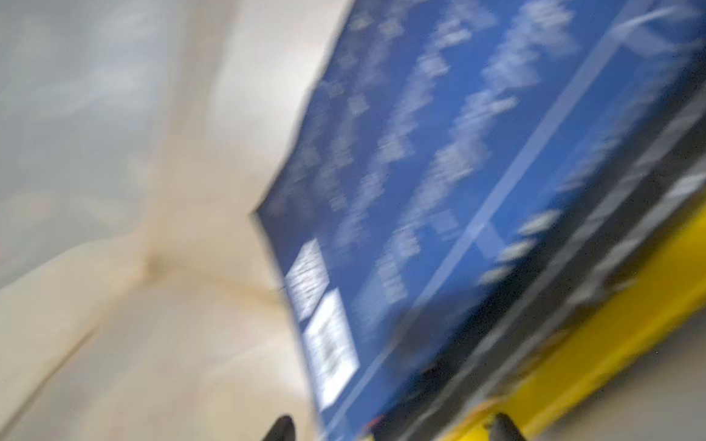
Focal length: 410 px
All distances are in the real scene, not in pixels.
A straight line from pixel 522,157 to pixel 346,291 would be sixty-nine millimetres long.
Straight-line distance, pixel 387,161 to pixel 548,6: fifty-five millimetres.
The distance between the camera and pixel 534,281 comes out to eighty-two millimetres.
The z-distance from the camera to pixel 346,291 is one hundred thirty millimetres.
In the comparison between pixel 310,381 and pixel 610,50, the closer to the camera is pixel 610,50.
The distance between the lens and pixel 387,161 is one hundred eighteen millimetres.
